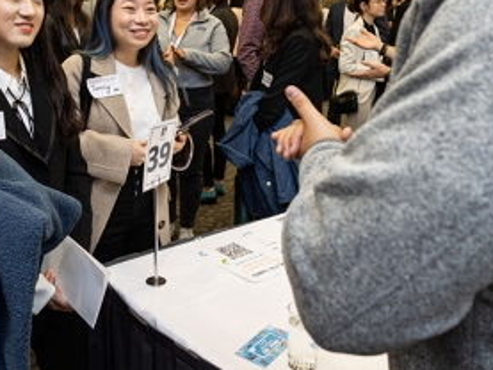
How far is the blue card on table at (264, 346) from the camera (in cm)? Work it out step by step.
Edge pixels: (249, 361), (284, 329)
Real span ≈ 10.2 cm
Span in pixels = √((284 − 249)² + (361 − 329)²) = 47 px
Focal length ≈ 550 px
Distance = focal length × real span / span in pixels = 550 × 10.2 / 47 = 119.4 cm
